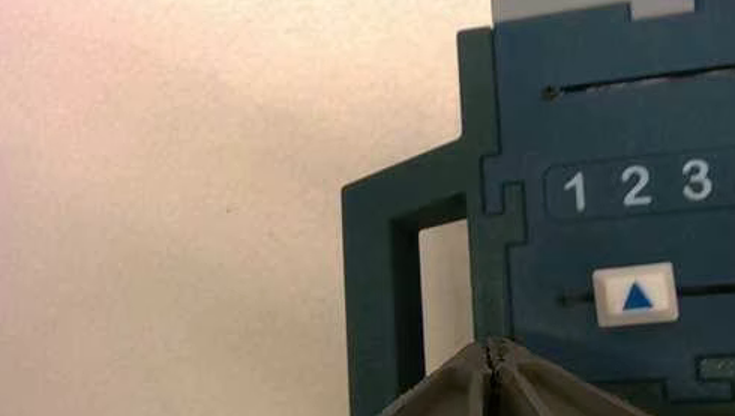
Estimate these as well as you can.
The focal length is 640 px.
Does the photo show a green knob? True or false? false
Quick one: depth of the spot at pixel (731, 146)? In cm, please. 14.9 centimeters
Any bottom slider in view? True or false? true
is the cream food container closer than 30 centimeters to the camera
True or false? I don't see a cream food container.
